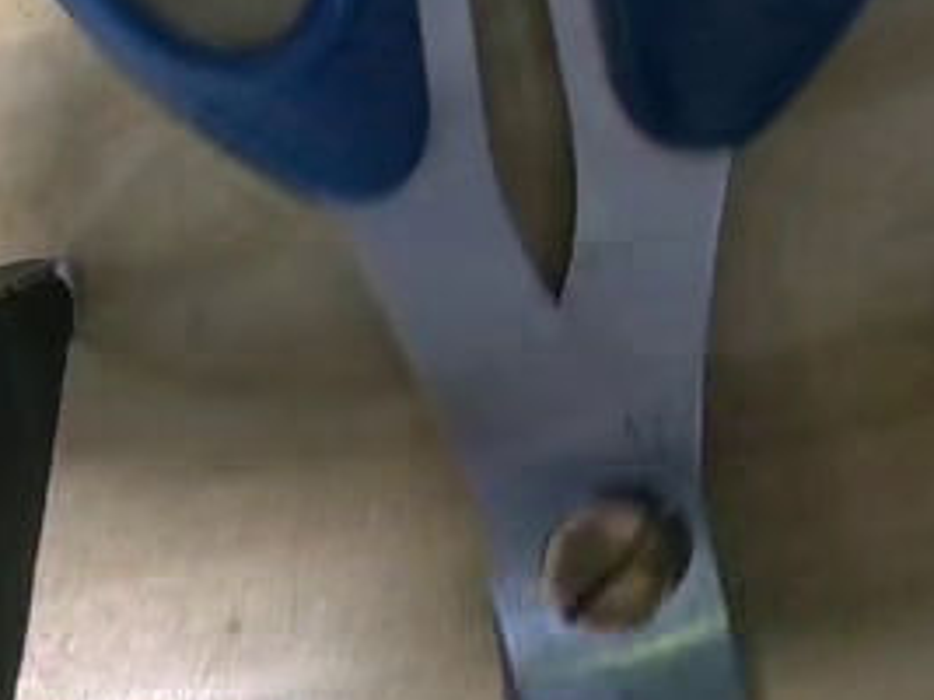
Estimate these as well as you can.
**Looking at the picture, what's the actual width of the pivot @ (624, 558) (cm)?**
Approximately 1.2 centimetres

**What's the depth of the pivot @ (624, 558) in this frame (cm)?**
Approximately 10.4 centimetres

